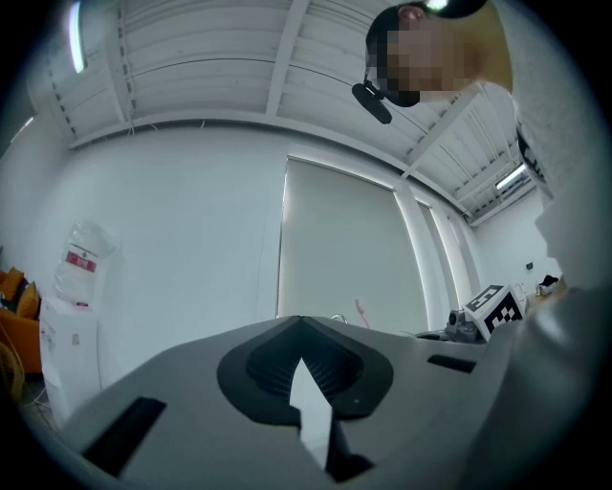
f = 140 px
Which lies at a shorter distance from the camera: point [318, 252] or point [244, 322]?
point [244, 322]

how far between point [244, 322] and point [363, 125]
about 2156 millimetres

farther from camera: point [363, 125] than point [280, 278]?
yep

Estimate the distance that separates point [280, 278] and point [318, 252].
about 347 millimetres

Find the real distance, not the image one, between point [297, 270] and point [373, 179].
about 1581 millimetres

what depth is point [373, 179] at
about 1687 millimetres

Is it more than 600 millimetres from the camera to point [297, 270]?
yep

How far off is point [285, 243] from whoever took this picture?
about 1016 millimetres

